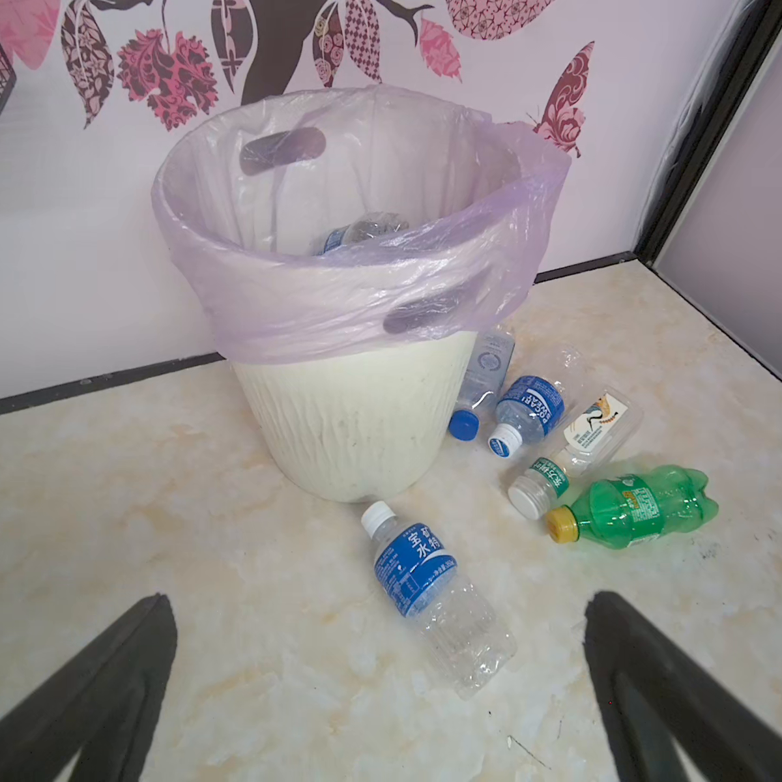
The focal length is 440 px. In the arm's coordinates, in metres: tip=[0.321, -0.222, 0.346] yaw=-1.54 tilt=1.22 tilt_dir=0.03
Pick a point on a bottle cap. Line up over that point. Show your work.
Bottle cap: pixel (505, 441)
Going straight down, the gripper lands at: (371, 760)
Error right in the picture ~ 0.144 m
Error up in the picture ~ 0.243 m
Picture right, in the arm's axes = (cos(yaw), sin(yaw)) = (cos(-1.54), sin(-1.54)) = (0.031, -1.000)
Picture up, in the arm's axes = (-sin(yaw), cos(yaw)) = (1.000, 0.031)
Move = error right * picture right + error up * picture up = 0.144 * (0.031, -1.000) + 0.243 * (1.000, 0.031) = (0.247, -0.136) m
New position = tip + move = (0.321, -0.222) + (0.247, -0.136) = (0.568, -0.358) m
Length of the move = sqrt(0.247**2 + (-0.136)**2) = 0.282 m
Lined up to begin with (within 0.02 m)? 0.282 >= 0.02, so no
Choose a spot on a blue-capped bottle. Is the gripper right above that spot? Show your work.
Blue-capped bottle: pixel (531, 408)
Going straight down, the gripper lands at: (371, 760)
Error right in the picture ~ 0.174 m
Error up in the picture ~ 0.270 m
Picture right, in the arm's axes = (cos(yaw), sin(yaw)) = (cos(-1.54), sin(-1.54)) = (0.031, -1.000)
Picture up, in the arm's axes = (-sin(yaw), cos(yaw)) = (1.000, 0.031)
Move = error right * picture right + error up * picture up = 0.174 * (0.031, -1.000) + 0.270 * (1.000, 0.031) = (0.275, -0.166) m
New position = tip + move = (0.321, -0.222) + (0.275, -0.166) = (0.596, -0.388) m
Length of the move = sqrt(0.275**2 + (-0.166)**2) = 0.321 m
Lined up (within 0.02 m)? 0.321 >= 0.02, so no
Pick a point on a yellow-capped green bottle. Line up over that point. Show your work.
Yellow-capped green bottle: pixel (631, 509)
Going straight down, the gripper lands at: (371, 760)
Error right in the picture ~ 0.241 m
Error up in the picture ~ 0.163 m
Picture right, in the arm's axes = (cos(yaw), sin(yaw)) = (cos(-1.54), sin(-1.54)) = (0.031, -1.000)
Picture up, in the arm's axes = (-sin(yaw), cos(yaw)) = (1.000, 0.031)
Move = error right * picture right + error up * picture up = 0.241 * (0.031, -1.000) + 0.163 * (1.000, 0.031) = (0.170, -0.236) m
New position = tip + move = (0.321, -0.222) + (0.170, -0.236) = (0.491, -0.458) m
Length of the move = sqrt(0.170**2 + (-0.236)**2) = 0.291 m
Lined up to begin with (within 0.02 m)? 0.291 >= 0.02, so no
